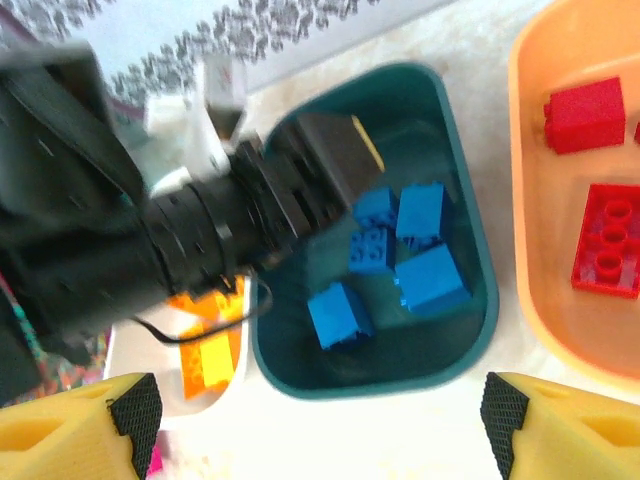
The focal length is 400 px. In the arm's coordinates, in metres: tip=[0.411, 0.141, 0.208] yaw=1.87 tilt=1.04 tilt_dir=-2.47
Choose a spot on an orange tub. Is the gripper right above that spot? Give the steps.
Orange tub: at (578, 42)
Where the gripper would land: (485, 426)
Offset right in the image ≈ 0.113 m
Offset up in the image ≈ 0.237 m
Image right, in the arm's axes = (cos(yaw), sin(yaw)) = (cos(1.87), sin(1.87)) = (-0.295, 0.956)
Image up, in the arm's axes = (-sin(yaw), cos(yaw)) = (-0.956, -0.295)
Move = offset right × image right + offset up × image up = 0.113 × (-0.295, 0.956) + 0.237 × (-0.956, -0.295) = (-0.260, 0.038) m
Goal = tip + move = (0.411, 0.141) + (-0.260, 0.038) = (0.151, 0.179) m
Length of the move = √((-0.260)² + 0.038²) = 0.263 m
Lined up (within 0.02 m)? 0.263 ≥ 0.02, so no
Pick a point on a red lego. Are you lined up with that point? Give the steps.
Red lego: at (585, 117)
Where the gripper would land: (485, 426)
Offset right in the image ≈ 0.100 m
Offset up in the image ≈ 0.173 m
Image right, in the arm's axes = (cos(yaw), sin(yaw)) = (cos(1.87), sin(1.87)) = (-0.295, 0.956)
Image up, in the arm's axes = (-sin(yaw), cos(yaw)) = (-0.956, -0.295)
Move = offset right × image right + offset up × image up = 0.100 × (-0.295, 0.956) + 0.173 × (-0.956, -0.295) = (-0.195, 0.045) m
Goal = tip + move = (0.411, 0.141) + (-0.195, 0.045) = (0.216, 0.186) m
Length of the move = √((-0.195)² + 0.045²) = 0.200 m
Lined up (within 0.02 m)? 0.200 ≥ 0.02, so no
